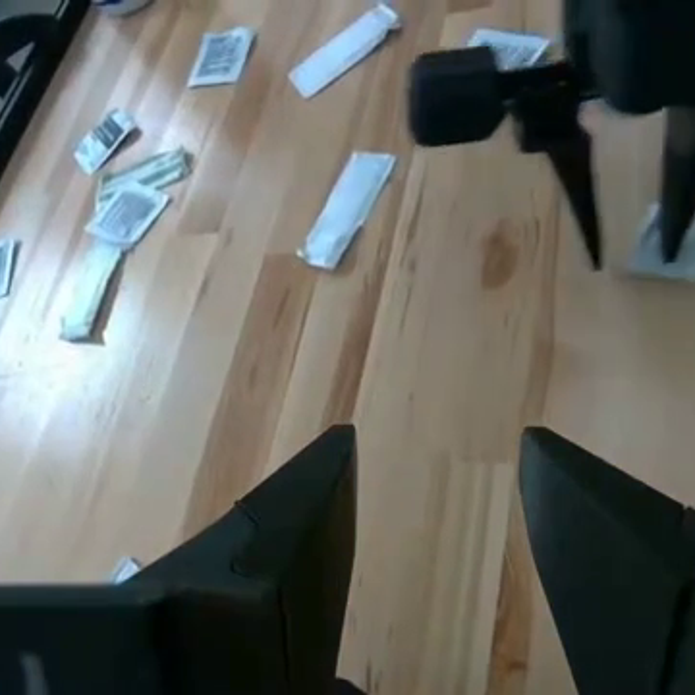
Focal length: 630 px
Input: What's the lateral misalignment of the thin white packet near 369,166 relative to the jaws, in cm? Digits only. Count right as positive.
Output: -2.4
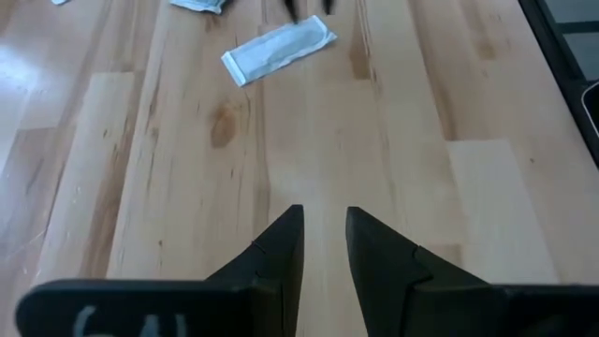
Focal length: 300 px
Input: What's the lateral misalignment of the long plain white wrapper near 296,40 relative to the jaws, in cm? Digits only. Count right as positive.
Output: -1.5
